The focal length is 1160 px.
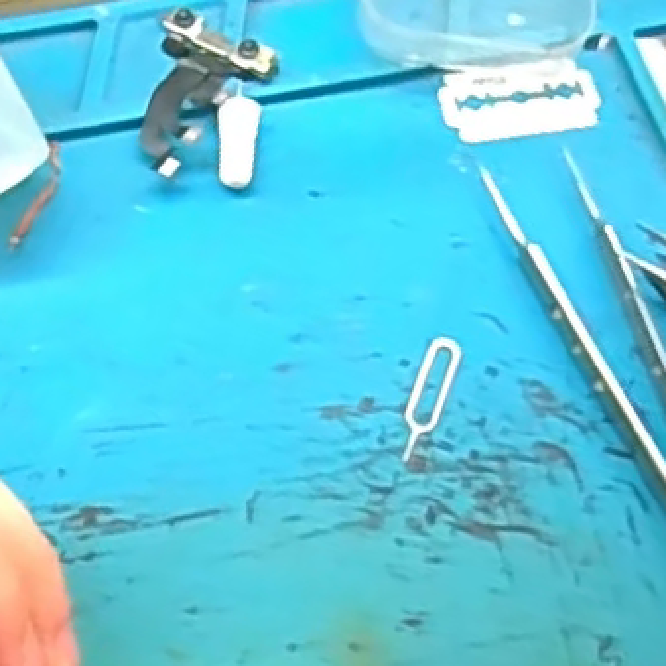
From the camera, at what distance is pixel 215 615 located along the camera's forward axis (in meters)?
0.256

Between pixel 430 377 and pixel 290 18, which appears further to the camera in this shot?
pixel 290 18

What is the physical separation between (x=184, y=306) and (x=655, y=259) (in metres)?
0.117

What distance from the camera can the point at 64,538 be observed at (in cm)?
25.9

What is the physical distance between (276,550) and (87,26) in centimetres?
15.3

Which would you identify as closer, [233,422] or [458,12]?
[233,422]

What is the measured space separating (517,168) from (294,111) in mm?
60

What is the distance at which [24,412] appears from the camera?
10.64 inches

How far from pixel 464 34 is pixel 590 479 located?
12.7 cm

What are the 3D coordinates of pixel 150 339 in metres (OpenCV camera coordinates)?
(-0.044, 0.002, 0.280)

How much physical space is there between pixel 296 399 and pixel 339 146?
7.1 centimetres

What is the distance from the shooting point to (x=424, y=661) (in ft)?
0.845

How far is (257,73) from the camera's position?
0.309 metres

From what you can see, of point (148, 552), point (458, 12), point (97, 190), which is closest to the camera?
point (148, 552)

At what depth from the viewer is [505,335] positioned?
0.291m

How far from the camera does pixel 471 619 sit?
10.34 inches

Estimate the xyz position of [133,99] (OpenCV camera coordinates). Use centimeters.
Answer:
(-5.3, -6.3, 30.5)

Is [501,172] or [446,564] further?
[501,172]

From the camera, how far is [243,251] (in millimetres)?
294

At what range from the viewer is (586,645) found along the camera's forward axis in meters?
0.264

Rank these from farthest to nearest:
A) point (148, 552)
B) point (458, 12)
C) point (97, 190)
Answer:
point (458, 12) > point (97, 190) > point (148, 552)

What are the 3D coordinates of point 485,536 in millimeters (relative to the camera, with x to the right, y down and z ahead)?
(34, 46, 271)

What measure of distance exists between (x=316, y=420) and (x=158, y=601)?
56mm
